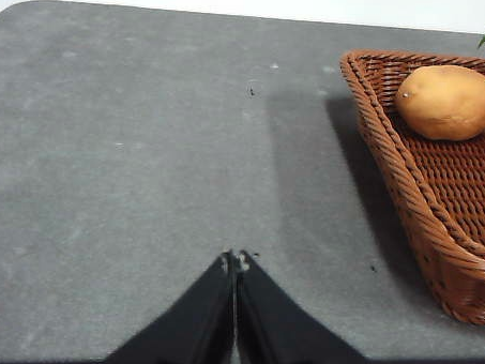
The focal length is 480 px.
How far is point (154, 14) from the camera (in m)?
0.695
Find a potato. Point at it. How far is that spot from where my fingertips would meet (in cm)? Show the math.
Where the fingertips would meet: at (234, 267), depth ≈ 13.3 cm
Potato: at (444, 101), depth ≈ 38.4 cm
Ahead = object depth − fingertip depth = 38.4 − 13.3 = 25.1 cm
Right of the fingertips ≈ 16.5 cm
Down from the fingertips ≈ -8.0 cm
Total distance = √(ahead² + right² + down²) = √(25.1² + 16.5² + (-8.0)²) = 31.1 cm
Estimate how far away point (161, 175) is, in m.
0.362
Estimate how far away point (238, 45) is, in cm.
61.8
